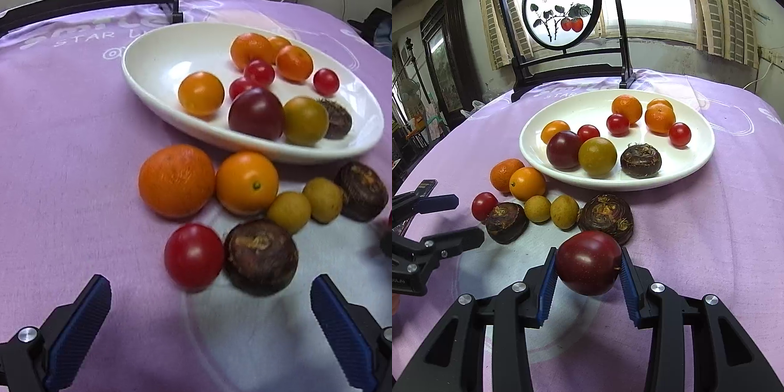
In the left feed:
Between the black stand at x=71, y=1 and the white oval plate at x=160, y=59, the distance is 268 mm.
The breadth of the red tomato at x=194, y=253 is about 29 mm.
